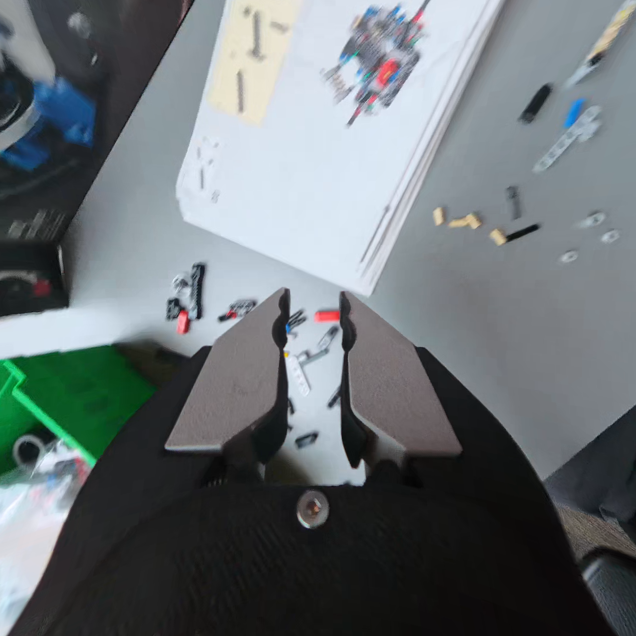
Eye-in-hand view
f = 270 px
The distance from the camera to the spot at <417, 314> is 0.239 meters.
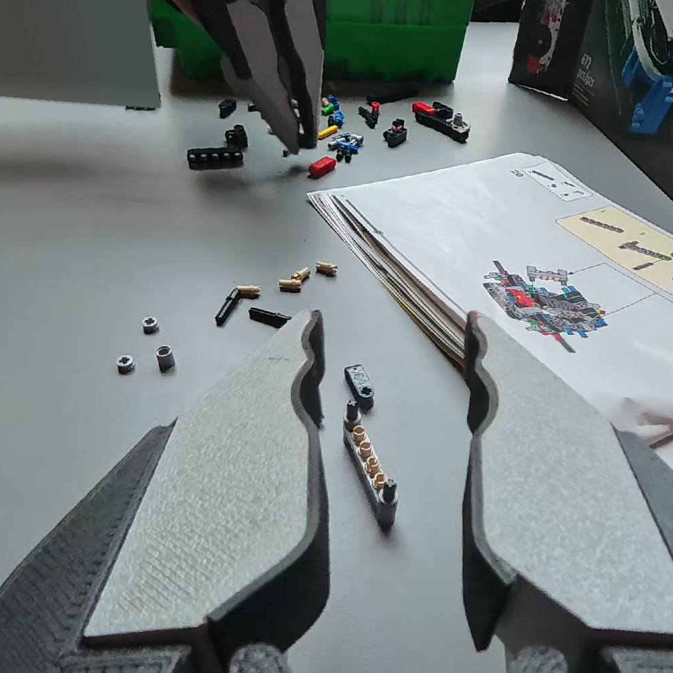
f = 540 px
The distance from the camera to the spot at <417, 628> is 0.176 meters.
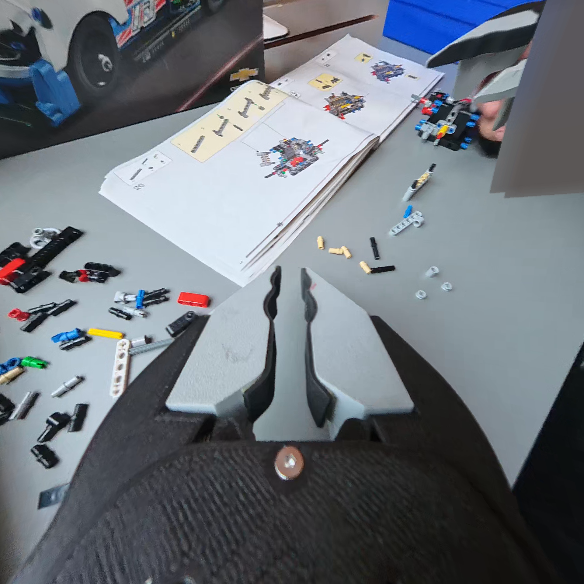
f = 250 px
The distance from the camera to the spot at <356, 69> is 0.408 meters.
